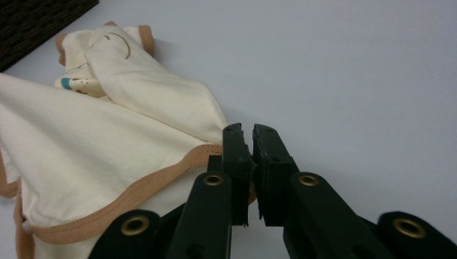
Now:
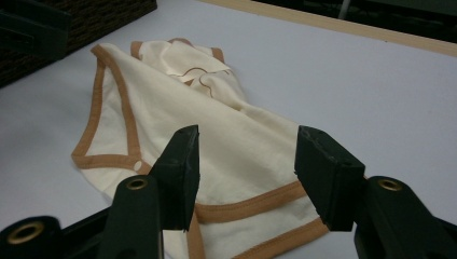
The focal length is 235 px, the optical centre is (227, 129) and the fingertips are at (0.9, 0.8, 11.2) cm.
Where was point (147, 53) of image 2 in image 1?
[70, 44]
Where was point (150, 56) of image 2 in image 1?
[73, 47]
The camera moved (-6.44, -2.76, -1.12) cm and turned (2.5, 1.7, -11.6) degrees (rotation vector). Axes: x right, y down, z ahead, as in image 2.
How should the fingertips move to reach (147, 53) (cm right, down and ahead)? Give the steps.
Same point in image 1: (70, 44)
Lens distortion: small
With the camera's turn undone = (70, 44) rotated by (-2.5, -1.7, 11.6) degrees = (82, 23)
Shift in x = 82 - 147 = -65 px
Pixels from centre = 82 - 227 = -145 px
Depth = (focal length * move right - pixels from centre * move ahead) / shift = (235 * (-6.44) - (-145) * (-1.12)) / (-65) = (-1513.4 - 162.4) / (-65) = -1675.8 / (-65) = 25.8 cm
Right of the camera ≈ -8.9 cm
Down from the camera ≈ -8.4 cm
From the fingertips = (right, down, depth) - fingertips = (-8.9, -8.4, 25.8) - (0.9, 0.8, 11.2) = (-9.8, -9.2, 14.6) cm
Between the fingers? no
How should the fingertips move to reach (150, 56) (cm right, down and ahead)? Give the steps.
Same point in image 1: (73, 47)
Lens distortion: small
With the camera's turn undone = (73, 47) rotated by (-2.5, -1.7, 11.6) degrees = (84, 27)
Shift in x = 84 - 150 = -66 px
Pixels from centre = 84 - 227 = -143 px
Depth = (focal length * move right - pixels from centre * move ahead) / shift = (235 * (-6.44) - (-143) * (-1.12)) / (-66) = (-1513.4 - 160.16) / (-66) = -1673.56 / (-66) = 25.4 cm
Right of the camera = (x - centre x) * depth / focal length = (150 - 227) * 25.4 / 235 = -8.3 cm
Down from the camera = (y - centre y) * depth / focal length = (56 - 129) * 25.4 / 235 = -7.9 cm
From the fingertips = (right, down, depth) - fingertips = (-8.3, -7.9, 25.4) - (0.9, 0.8, 11.2) = (-9.2, -8.7, 14.2) cm
Between the fingers? no
